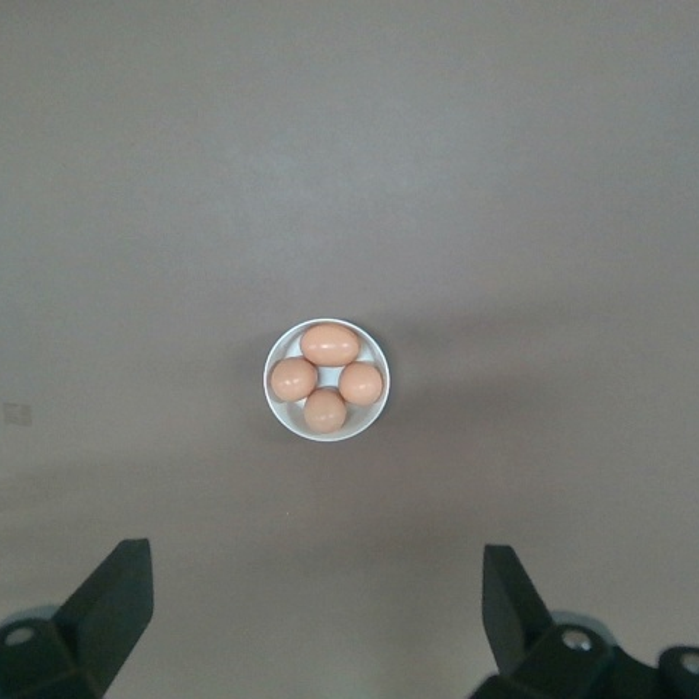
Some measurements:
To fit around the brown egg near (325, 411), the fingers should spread 39 millimetres.
